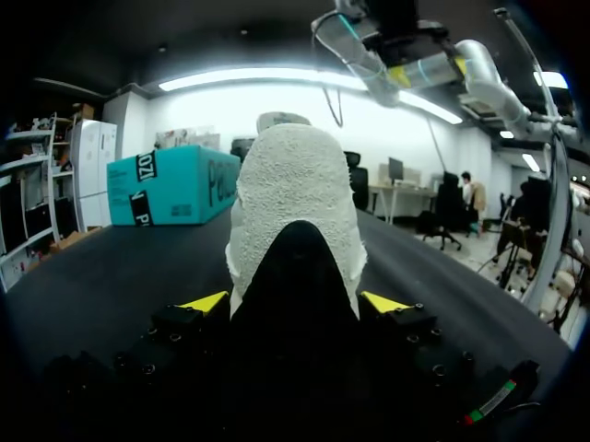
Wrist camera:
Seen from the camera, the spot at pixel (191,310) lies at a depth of 7.4 centimeters.
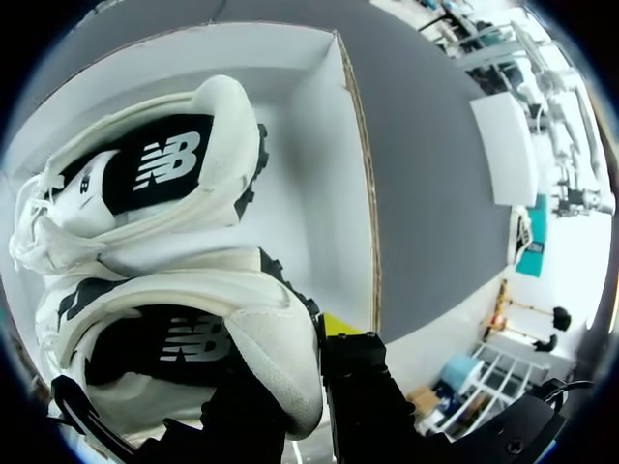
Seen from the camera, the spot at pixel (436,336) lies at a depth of 170.8 centimeters.
